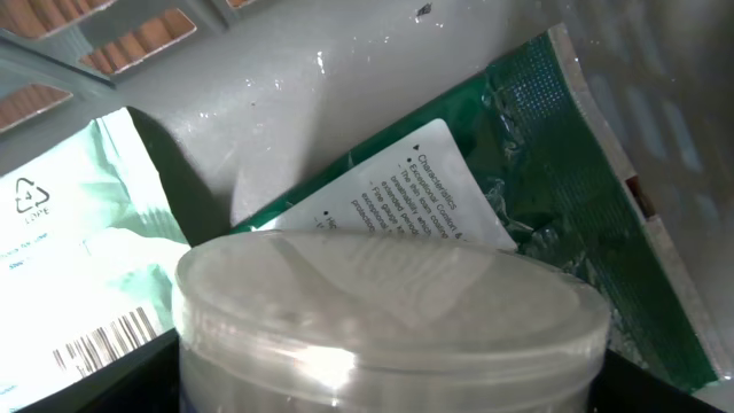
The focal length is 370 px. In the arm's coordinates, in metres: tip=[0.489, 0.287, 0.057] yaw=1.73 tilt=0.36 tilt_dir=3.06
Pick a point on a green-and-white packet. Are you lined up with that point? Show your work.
Green-and-white packet: at (93, 241)
Going straight down, the gripper lands at: (359, 302)
Offset right in the picture ≈ -0.072 m
Offset up in the picture ≈ 0.023 m
Picture right, in the arm's axes = (cos(yaw), sin(yaw)) = (cos(1.73), sin(1.73)) = (-0.159, 0.987)
Picture up, in the arm's axes = (-sin(yaw), cos(yaw)) = (-0.987, -0.159)
Move = offset right · picture right + offset up · picture up = -0.072 · (-0.159, 0.987) + 0.023 · (-0.987, -0.159) = (-0.011, -0.075) m
Target = tip + move = (0.489, 0.287) + (-0.011, -0.075) = (0.478, 0.212) m
Distance to move = √((-0.011)² + (-0.075)²) = 0.076 m
Lined up (within 0.02 m)? 0.076 ≥ 0.02, so no
